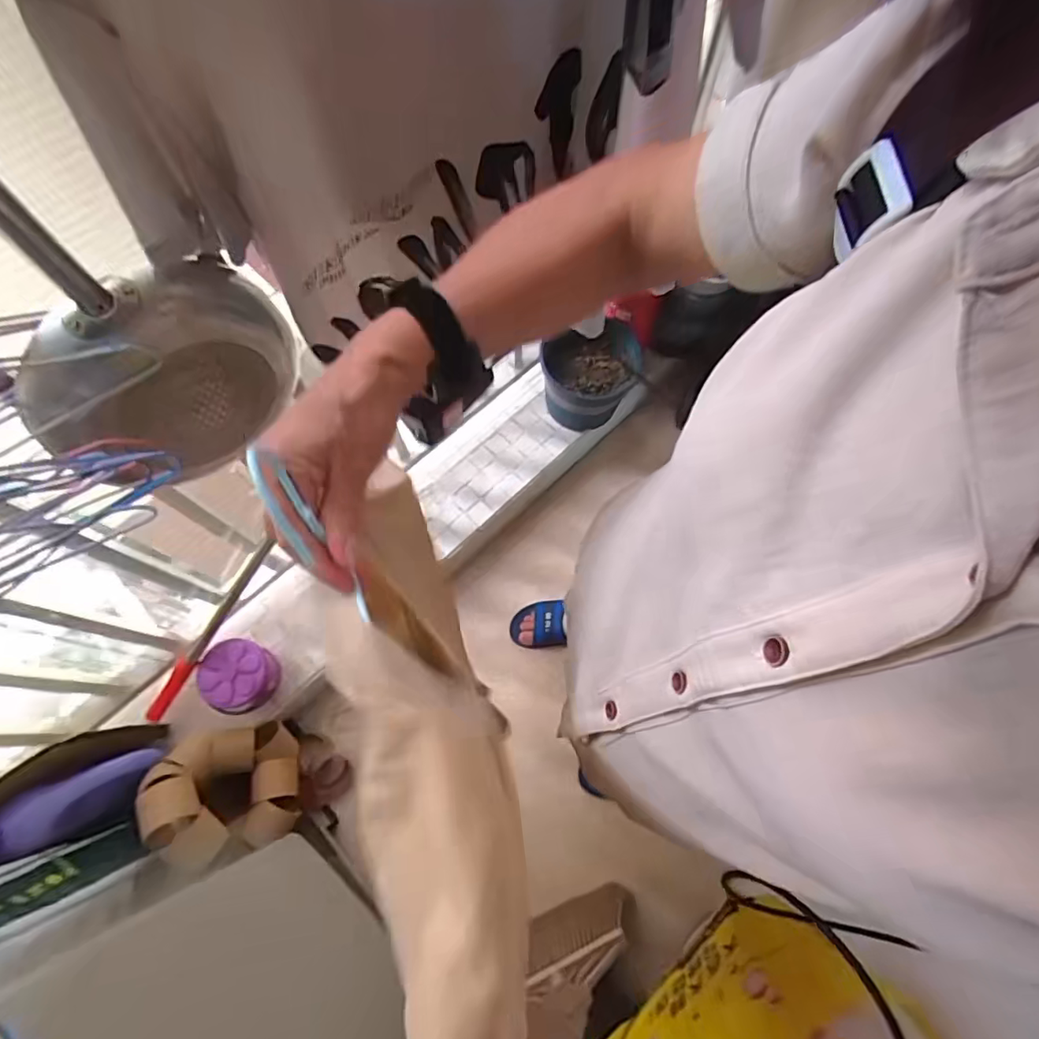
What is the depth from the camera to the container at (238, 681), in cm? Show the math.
Edges: (195, 676), (282, 676)
Actual size across the line of sight ≈ 17.7 cm
Size in the image = 282 - 195 = 87 px
Focal length ≈ 540 px
Distance = focal length · actual size / size in the image = 540 · 17.7 / 87 = 109.9 cm
